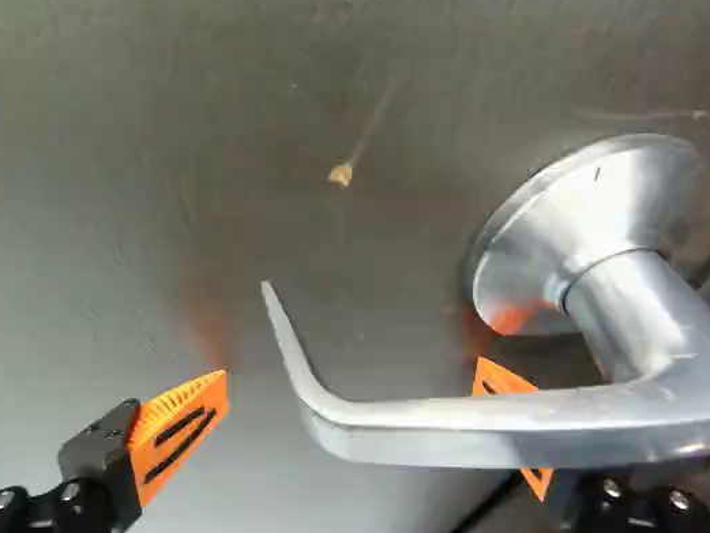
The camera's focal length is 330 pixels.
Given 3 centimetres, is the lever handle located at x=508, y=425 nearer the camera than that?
no
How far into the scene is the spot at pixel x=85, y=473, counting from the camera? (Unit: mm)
about 93 millimetres
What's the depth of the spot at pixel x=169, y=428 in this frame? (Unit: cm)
about 12.4 centimetres
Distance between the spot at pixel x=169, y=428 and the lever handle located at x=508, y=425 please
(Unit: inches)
about 4.9 inches
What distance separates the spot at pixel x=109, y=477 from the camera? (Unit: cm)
about 9.6 centimetres
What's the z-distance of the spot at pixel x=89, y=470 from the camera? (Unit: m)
about 0.094 metres
